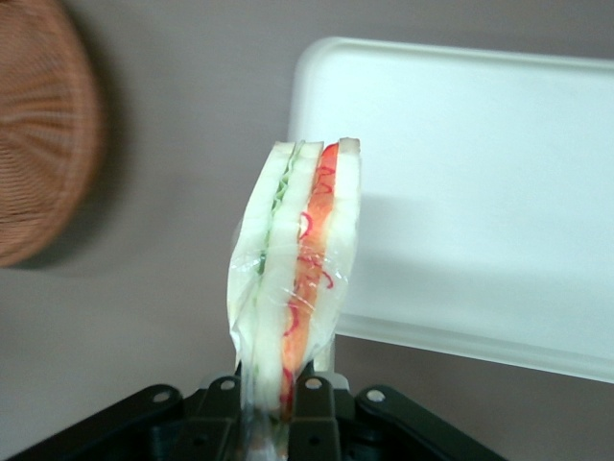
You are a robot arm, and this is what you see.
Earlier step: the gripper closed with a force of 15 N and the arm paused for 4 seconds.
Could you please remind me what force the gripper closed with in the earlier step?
The gripper closed with a force of 15 N.
What's the camera depth reading for the basket located at (43, 126)? Tell me briefly.
About 36.3 centimeters.
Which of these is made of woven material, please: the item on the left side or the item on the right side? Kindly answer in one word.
Left
What's the distance to the sandwich located at (298, 270) from the camera position? Tell me briefly.
13.3 centimeters, roughly.
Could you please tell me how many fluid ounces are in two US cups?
There are 16 US fluid ounces in two US cups.
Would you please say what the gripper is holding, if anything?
A wrapped sandwich
For the point at (339, 223) and the tray located at (480, 192), which is farther from the camera? Answer in a sentence.
It's the tray located at (480, 192).
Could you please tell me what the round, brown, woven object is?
It looks like a wicker basket.
what's the real distance the tray located at (480, 192) to the point at (273, 71)
Tell me briefly.
Somewhere around 21.4 centimeters.
